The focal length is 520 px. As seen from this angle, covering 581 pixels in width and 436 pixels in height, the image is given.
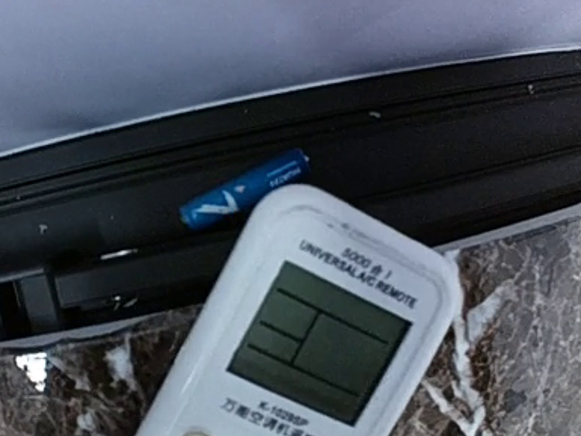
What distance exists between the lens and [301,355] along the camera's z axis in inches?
3.96

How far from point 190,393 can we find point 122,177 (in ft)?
0.267

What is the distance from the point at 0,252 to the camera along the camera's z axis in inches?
5.86

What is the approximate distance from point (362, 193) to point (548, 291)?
0.065 meters

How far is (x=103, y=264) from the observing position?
0.130 metres

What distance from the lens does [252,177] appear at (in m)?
0.155

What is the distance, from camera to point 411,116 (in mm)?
168

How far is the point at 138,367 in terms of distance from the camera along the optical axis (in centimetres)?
11.6

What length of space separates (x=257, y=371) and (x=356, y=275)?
27 mm

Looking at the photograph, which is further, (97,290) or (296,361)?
(97,290)

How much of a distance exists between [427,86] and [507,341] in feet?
0.285

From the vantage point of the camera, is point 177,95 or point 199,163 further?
point 199,163

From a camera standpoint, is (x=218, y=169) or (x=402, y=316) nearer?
(x=402, y=316)

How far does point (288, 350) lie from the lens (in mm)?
100

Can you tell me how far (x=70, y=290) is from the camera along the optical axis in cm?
12.8

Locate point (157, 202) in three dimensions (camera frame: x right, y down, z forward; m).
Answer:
(-0.041, -0.005, 0.155)

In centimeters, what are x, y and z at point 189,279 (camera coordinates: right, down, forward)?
(-2.7, 1.6, 13.5)

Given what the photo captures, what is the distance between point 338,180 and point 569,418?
108 mm

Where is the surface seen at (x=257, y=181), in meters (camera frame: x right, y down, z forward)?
(-0.010, -0.011, 0.155)

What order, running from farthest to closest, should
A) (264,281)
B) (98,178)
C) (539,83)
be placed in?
(539,83), (98,178), (264,281)

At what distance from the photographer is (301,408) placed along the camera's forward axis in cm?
10.1

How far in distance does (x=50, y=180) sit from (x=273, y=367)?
98mm

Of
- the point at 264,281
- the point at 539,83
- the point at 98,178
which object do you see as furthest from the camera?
the point at 539,83
